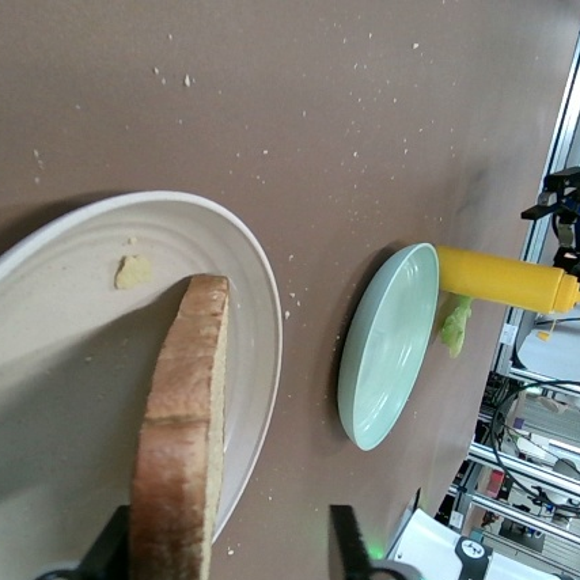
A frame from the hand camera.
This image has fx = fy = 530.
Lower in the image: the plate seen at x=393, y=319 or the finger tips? the finger tips
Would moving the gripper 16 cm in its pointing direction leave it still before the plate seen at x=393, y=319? yes
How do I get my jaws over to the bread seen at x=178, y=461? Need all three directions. 1 cm left, 3 cm up, 3 cm back
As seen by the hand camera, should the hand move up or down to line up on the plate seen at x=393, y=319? up
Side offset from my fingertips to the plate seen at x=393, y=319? 13 cm right
